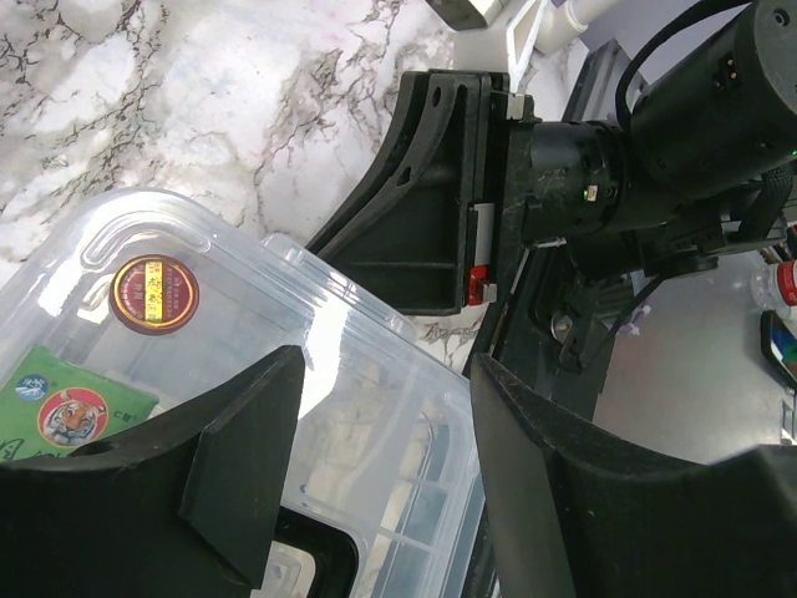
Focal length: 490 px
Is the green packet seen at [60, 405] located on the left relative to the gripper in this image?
yes
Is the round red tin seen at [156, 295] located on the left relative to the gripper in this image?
yes
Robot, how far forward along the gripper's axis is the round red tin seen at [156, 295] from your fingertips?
Close to 12 mm.
